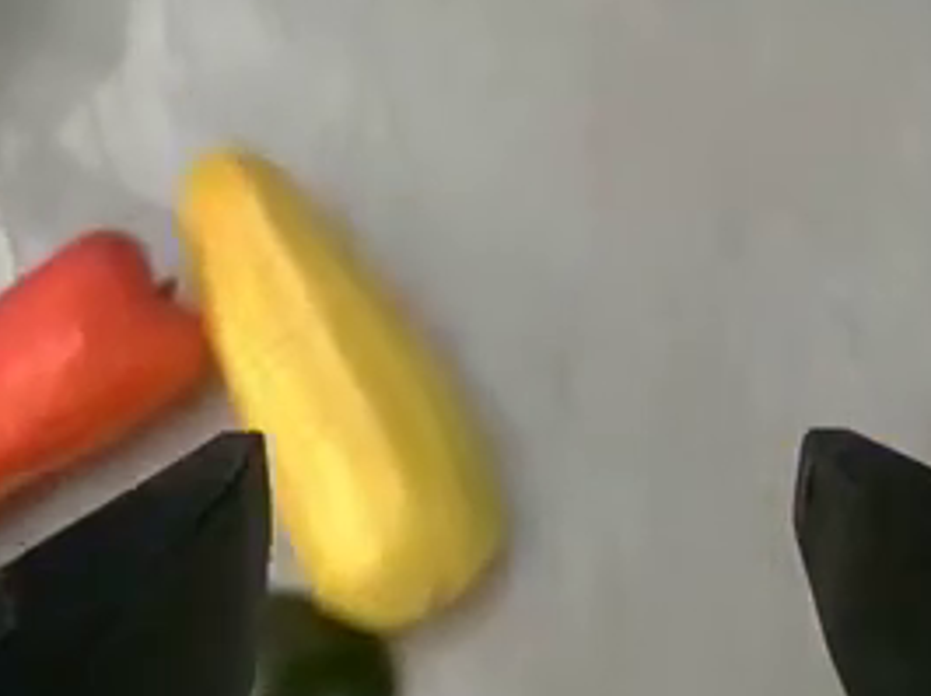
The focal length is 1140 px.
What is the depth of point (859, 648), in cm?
9.3
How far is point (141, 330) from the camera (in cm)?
23.0
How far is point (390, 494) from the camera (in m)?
0.213
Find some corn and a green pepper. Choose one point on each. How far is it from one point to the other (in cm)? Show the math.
Corn: pixel (383, 477), depth ~ 21.4 cm
Green pepper: pixel (320, 662), depth ~ 21.8 cm
Gap in the image plane ~ 3.9 cm
Depth gap = 21.8 - 21.4 = 0.4 cm
Straight-line distance = sqrt(gap in the image plane**2 + depth gap**2) = sqrt(3.9**2 + 0.4**2) = 3.9 cm
